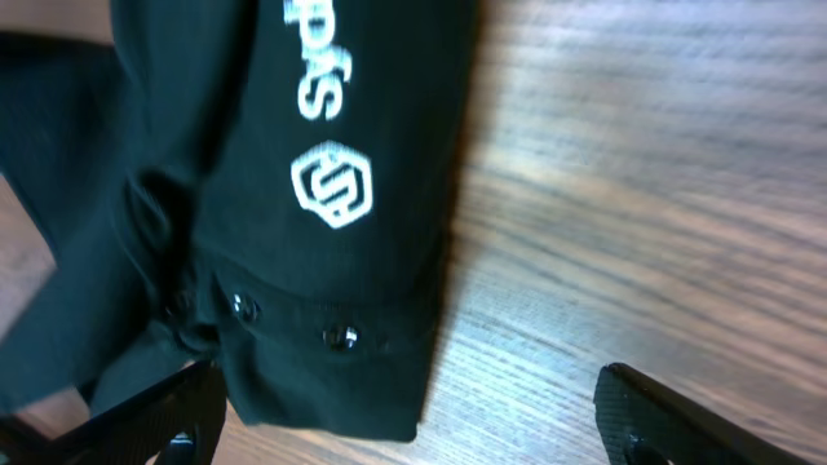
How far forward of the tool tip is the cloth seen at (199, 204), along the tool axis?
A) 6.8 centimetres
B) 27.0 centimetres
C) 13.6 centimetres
A
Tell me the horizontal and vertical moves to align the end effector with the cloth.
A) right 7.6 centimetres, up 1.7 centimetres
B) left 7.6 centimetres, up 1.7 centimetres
B
